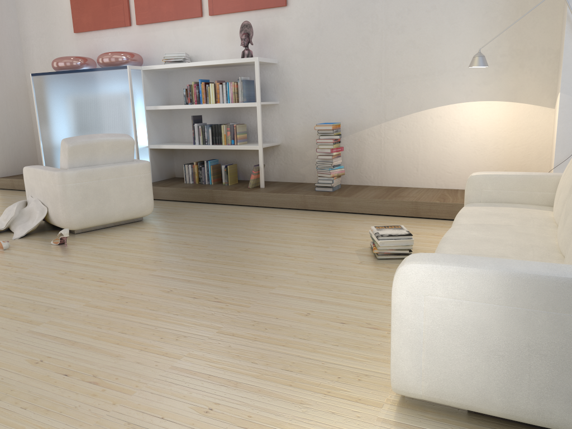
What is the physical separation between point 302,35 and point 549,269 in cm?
452

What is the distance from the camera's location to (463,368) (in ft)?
5.23

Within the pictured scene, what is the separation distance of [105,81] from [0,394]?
4.67 meters

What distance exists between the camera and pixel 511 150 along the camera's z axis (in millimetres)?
4746

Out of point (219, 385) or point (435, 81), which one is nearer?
point (219, 385)

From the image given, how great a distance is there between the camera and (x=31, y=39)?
7.21 m

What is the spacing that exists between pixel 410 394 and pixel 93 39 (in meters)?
6.56

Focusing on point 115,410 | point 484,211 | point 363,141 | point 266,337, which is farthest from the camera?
point 363,141

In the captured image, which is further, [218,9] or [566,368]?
[218,9]

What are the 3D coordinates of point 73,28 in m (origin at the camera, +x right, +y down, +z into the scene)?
(-2.90, -2.55, 6.77)

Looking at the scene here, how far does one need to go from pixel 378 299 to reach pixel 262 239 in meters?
1.48

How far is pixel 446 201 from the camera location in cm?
445

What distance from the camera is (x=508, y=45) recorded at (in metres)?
4.57

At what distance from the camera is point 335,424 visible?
1.70 meters

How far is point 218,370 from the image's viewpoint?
2068 mm

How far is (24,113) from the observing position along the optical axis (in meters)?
7.44

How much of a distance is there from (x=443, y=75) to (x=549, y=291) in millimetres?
3866

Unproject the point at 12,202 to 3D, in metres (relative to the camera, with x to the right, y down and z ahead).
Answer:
(-3.36, -0.15, 6.07)

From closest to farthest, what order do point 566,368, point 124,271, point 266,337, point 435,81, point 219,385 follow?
point 566,368 → point 219,385 → point 266,337 → point 124,271 → point 435,81

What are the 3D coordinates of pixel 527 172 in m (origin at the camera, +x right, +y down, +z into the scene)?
(1.60, -0.28, 3.29)

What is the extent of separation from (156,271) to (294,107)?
2958 mm

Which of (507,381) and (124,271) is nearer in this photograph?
(507,381)

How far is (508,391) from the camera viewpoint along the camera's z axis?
155cm
